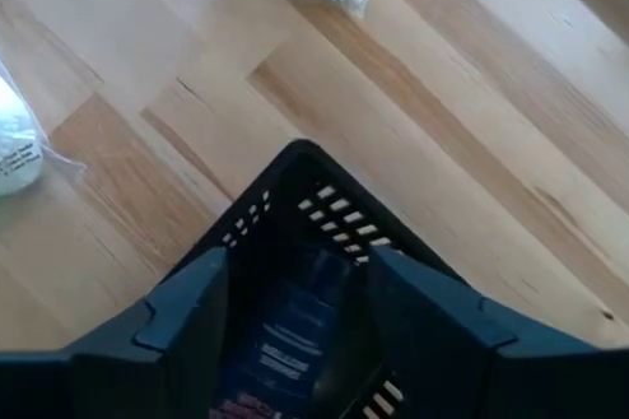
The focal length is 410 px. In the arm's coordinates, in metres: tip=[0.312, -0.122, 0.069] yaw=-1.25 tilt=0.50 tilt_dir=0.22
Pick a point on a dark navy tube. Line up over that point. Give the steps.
Dark navy tube: pixel (288, 330)
Where the gripper would land: (286, 254)
Offset right in the picture ≈ 0.001 m
Offset up in the picture ≈ -0.030 m
Picture right, in the arm's axes = (cos(yaw), sin(yaw)) = (cos(-1.25), sin(-1.25)) = (0.315, -0.949)
Picture up, in the arm's axes = (-sin(yaw), cos(yaw)) = (0.949, 0.315)
Move = offset right × picture right + offset up × picture up = 0.001 × (0.315, -0.949) + (-0.030) × (0.949, 0.315) = (-0.028, -0.010) m
Target = tip + move = (0.312, -0.122) + (-0.028, -0.010) = (0.284, -0.132) m
Length of the move = √((-0.028)² + (-0.010)²) = 0.030 m
Lined up before moving (within 0.02 m)? 0.030 ≥ 0.02, so no
